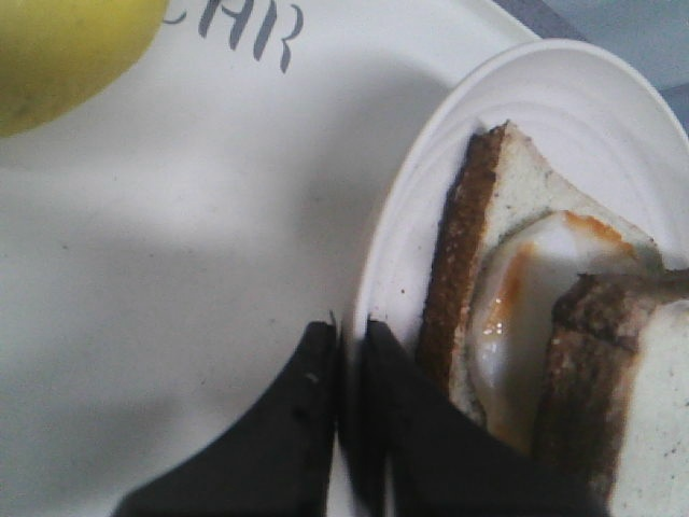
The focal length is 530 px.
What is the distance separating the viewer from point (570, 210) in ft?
0.55

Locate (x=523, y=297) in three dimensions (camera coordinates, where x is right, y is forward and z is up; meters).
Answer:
(0.050, 0.150, -0.018)

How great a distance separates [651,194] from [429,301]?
118 millimetres

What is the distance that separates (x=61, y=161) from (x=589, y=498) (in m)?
0.14

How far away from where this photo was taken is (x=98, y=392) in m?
0.14

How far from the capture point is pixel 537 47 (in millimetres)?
147

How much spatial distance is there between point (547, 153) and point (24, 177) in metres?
0.16

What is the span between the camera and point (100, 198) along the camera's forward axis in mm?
148

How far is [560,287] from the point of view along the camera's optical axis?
0.15 meters

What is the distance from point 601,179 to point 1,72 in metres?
0.19

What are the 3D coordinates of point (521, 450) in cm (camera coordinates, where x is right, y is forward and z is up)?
(4.7, 14.1, -5.7)

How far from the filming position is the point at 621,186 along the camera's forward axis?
20.8 centimetres

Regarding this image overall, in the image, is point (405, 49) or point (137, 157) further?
point (405, 49)

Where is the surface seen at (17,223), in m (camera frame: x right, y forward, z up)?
(-0.082, 0.133, 0.003)

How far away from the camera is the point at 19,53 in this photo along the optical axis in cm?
9.4

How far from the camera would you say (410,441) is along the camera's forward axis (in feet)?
0.23

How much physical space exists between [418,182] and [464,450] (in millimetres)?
95

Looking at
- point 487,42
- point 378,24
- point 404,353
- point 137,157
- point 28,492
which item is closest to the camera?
point 404,353

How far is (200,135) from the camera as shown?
171 millimetres

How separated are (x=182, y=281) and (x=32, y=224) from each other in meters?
0.04

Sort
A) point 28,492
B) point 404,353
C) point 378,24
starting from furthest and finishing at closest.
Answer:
point 378,24 > point 28,492 > point 404,353

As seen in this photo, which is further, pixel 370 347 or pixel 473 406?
pixel 473 406

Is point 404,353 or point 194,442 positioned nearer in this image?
point 404,353
